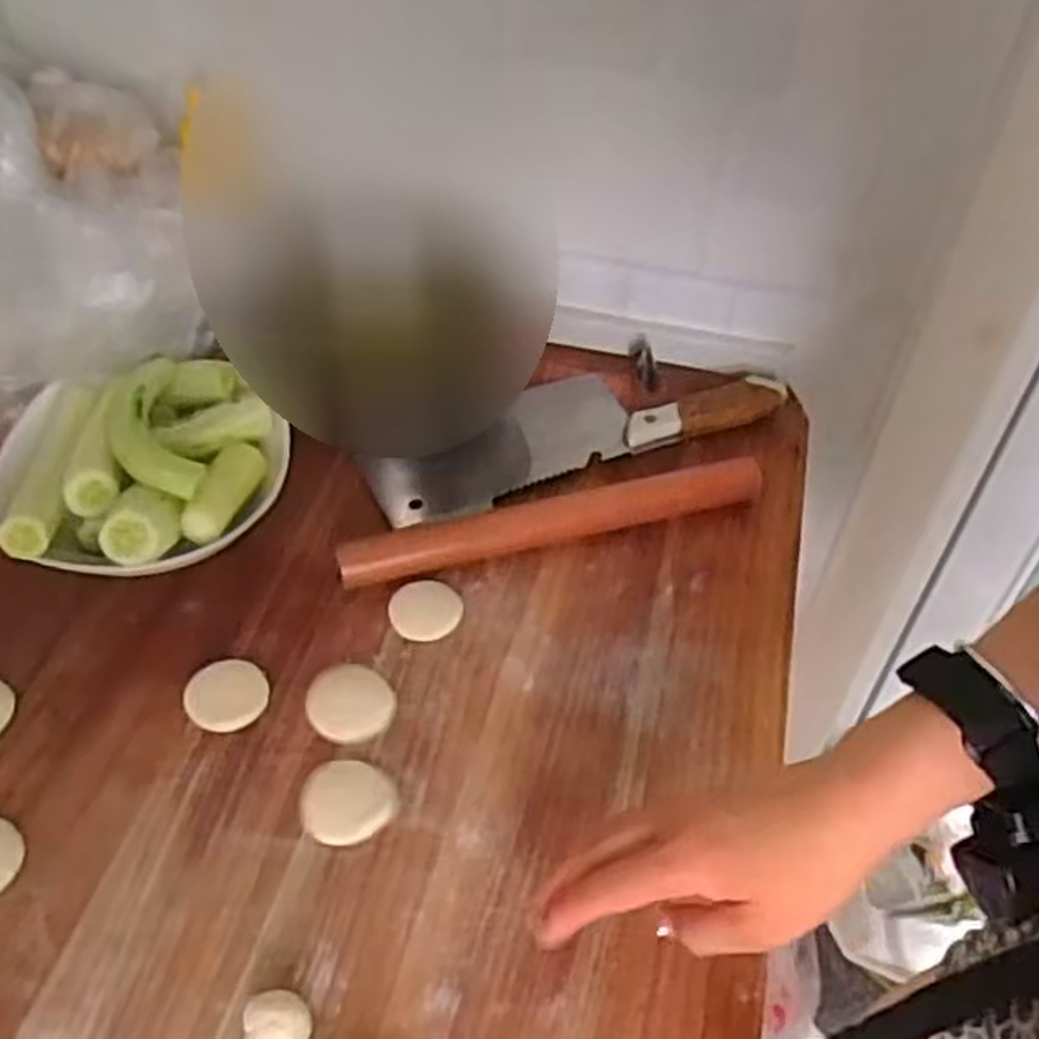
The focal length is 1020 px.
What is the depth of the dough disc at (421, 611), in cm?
61.9
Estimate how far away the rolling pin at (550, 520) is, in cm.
66.4
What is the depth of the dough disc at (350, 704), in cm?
57.2
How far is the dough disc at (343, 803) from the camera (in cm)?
53.2
